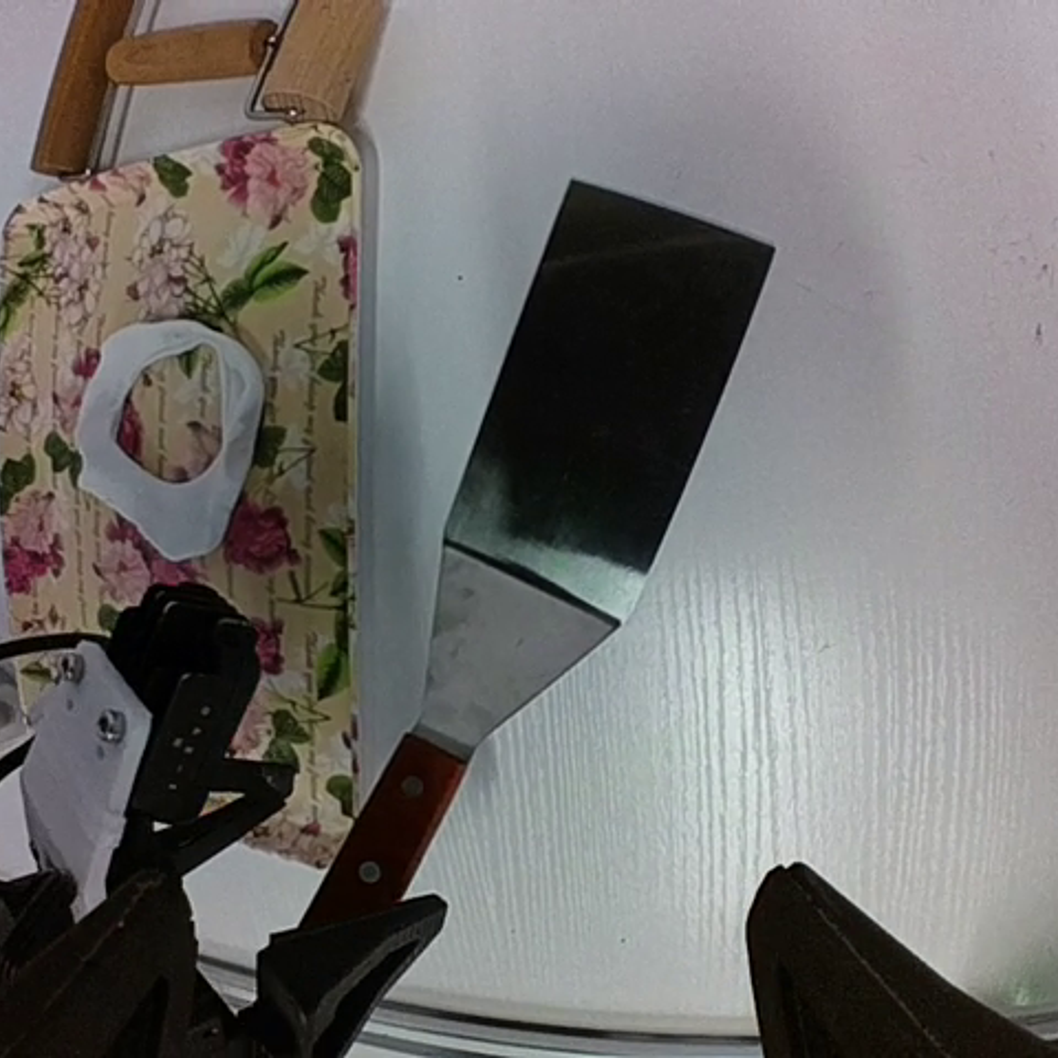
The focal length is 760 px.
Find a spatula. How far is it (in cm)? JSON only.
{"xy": [642, 296], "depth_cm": 23.0}
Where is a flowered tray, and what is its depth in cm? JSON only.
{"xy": [232, 236], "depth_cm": 27.7}
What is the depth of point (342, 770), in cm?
29.5
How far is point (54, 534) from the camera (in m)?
0.338
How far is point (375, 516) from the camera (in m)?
0.273
